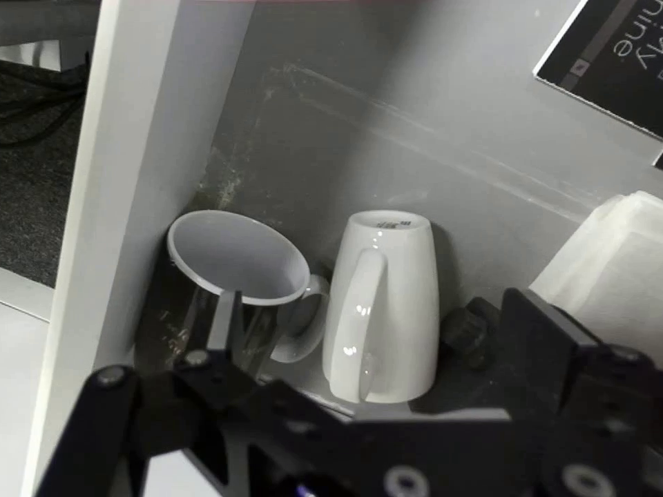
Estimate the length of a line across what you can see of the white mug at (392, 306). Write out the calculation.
Actual size ≈ 6.3 cm
Edges: (329, 305), (438, 308)
Size in pixels = √((438 − 329)² + (308 − 305)²) = 109 px
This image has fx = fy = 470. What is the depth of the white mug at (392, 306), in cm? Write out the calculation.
Distance from the camera = focal length × actual size ÷ size in pixels = 470 × 6.3 ÷ 109 = 27.2 cm
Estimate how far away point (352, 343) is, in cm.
24.0
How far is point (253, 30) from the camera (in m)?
0.265
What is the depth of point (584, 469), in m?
0.071
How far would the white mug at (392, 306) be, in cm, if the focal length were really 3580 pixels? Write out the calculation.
Distance from the camera = focal length × actual size ÷ size in pixels = 3580 × 6.3 ÷ 109 = 206.9 cm
